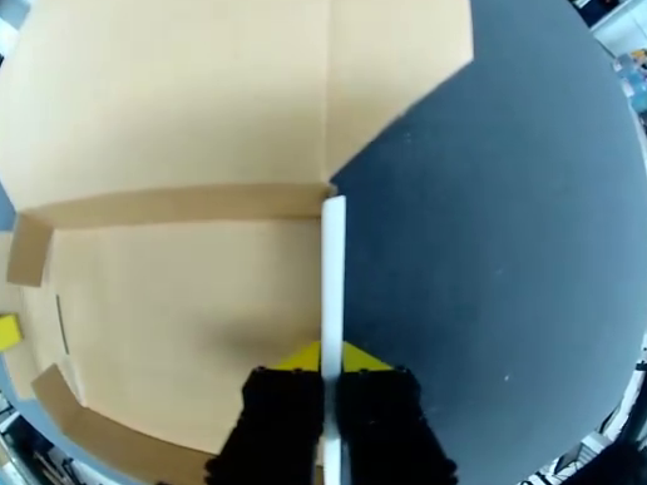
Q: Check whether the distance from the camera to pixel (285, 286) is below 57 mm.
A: Nope.
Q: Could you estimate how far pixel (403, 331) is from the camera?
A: 113 mm.
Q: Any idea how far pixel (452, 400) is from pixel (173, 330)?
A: 150 mm.
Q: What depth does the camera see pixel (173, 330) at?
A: 107 mm.
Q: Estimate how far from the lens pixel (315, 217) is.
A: 116 mm.
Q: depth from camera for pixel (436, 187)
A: 115 mm.
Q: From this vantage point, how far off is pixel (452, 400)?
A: 113 mm.
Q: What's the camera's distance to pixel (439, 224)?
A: 115 mm.
